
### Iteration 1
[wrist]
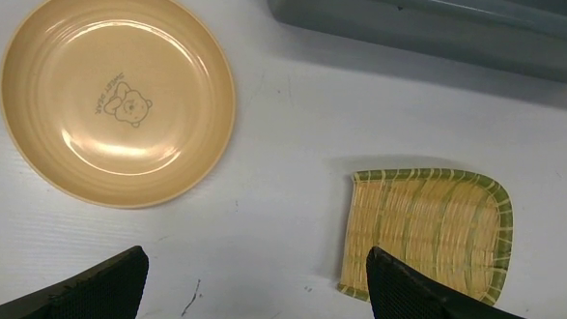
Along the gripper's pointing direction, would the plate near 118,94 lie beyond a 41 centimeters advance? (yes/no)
no

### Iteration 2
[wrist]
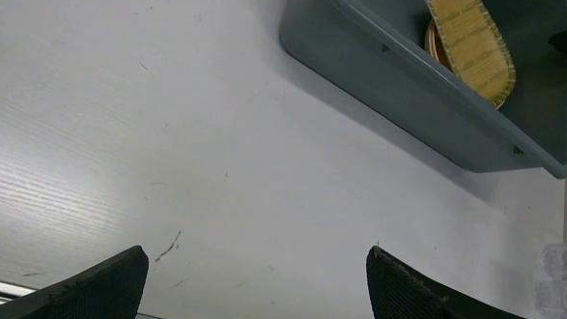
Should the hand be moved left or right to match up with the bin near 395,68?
right

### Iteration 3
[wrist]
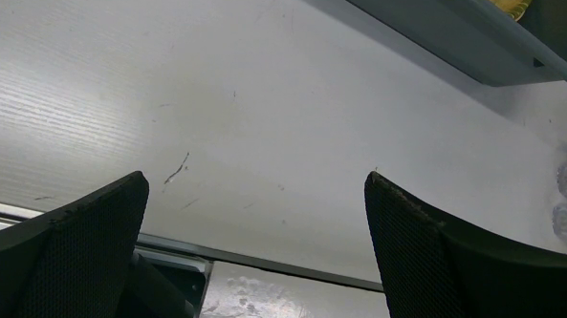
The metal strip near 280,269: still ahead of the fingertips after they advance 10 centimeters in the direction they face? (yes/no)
no
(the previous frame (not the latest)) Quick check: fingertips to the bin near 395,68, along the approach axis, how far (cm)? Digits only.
33.1
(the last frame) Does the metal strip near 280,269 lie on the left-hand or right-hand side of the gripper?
right
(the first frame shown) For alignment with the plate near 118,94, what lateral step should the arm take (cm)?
left: 13.6
